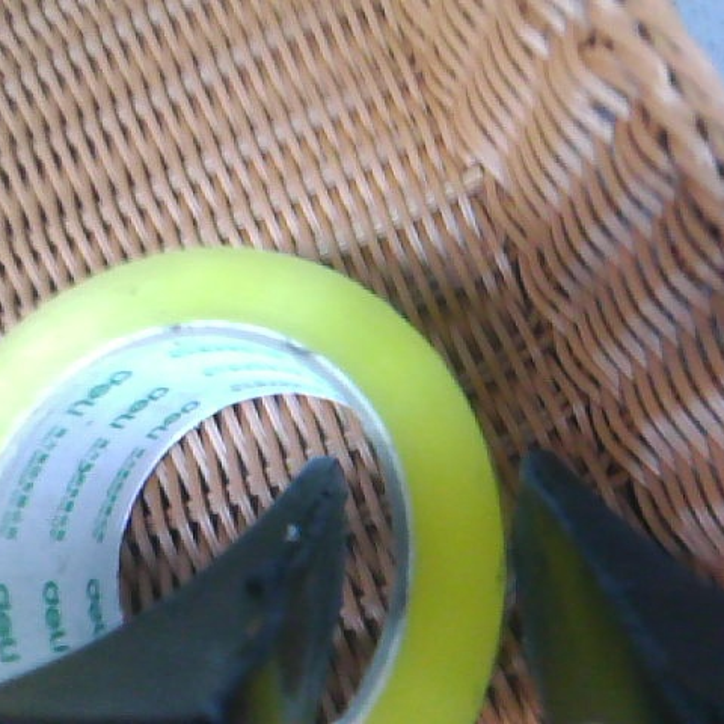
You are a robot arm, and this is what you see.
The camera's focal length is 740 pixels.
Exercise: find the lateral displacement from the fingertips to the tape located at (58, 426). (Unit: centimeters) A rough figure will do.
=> The lateral offset of the tape located at (58, 426) from the gripper fingertips is 7 centimeters left.
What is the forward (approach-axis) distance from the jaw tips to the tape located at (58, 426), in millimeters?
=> The forward offset of the tape located at (58, 426) from the gripper's fingertips along the tool axis is 33 millimeters.
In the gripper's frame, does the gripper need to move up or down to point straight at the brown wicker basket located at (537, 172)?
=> For pointing at the brown wicker basket located at (537, 172), the required vertical shift in the tool frame is up.
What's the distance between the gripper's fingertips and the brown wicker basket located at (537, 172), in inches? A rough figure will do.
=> The Euclidean distance from the gripper fingertips to the brown wicker basket located at (537, 172) is 4 inches.
